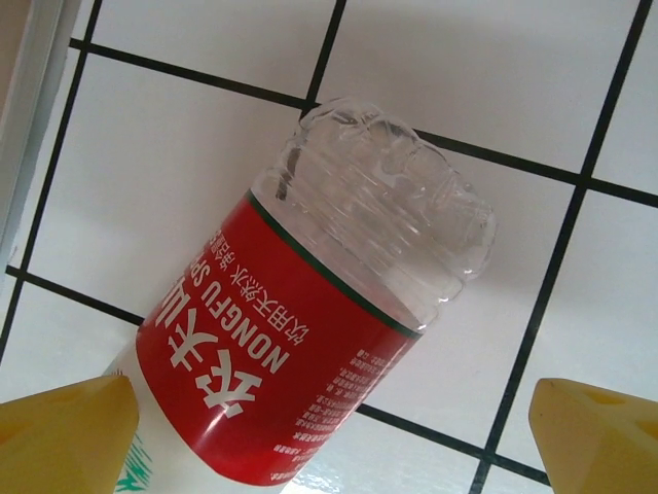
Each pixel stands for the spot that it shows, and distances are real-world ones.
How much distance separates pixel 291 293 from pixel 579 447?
0.209 feet

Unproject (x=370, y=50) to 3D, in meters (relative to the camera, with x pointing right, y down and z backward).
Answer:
(0.016, -0.072, -0.148)

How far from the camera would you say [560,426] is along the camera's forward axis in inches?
3.26

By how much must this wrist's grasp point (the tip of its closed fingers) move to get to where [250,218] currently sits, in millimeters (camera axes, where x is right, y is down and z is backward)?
(-19, -41, -2)

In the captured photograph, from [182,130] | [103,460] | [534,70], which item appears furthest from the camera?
[182,130]

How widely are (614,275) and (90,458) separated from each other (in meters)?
0.155

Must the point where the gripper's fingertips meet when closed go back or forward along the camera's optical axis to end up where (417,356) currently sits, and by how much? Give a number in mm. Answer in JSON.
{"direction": "forward", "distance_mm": 51}

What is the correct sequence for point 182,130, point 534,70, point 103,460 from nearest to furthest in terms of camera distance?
point 103,460 → point 534,70 → point 182,130

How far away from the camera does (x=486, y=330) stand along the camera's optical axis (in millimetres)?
141

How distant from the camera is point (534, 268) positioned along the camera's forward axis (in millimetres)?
138

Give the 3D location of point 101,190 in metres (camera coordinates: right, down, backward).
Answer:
(-0.093, -0.024, -0.166)

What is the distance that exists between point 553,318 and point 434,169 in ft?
0.213

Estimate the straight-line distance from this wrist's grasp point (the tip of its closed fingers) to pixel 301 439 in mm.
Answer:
13

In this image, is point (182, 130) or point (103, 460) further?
point (182, 130)

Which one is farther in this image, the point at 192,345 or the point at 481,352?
the point at 481,352

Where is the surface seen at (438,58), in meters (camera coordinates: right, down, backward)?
(0.040, -0.068, -0.143)

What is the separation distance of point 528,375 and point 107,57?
0.203 m

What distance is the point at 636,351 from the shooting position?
133mm

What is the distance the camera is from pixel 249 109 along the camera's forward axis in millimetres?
156

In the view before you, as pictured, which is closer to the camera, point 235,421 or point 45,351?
point 235,421

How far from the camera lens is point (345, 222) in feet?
0.313

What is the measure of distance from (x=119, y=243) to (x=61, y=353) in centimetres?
5.4

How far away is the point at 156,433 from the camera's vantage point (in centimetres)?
9.3

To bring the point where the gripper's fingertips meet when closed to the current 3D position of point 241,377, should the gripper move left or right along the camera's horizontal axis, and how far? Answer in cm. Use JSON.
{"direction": "left", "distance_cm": 2.0}

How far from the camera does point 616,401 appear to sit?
0.077 m

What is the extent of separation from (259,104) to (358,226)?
0.084m

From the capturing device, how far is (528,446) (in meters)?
0.138
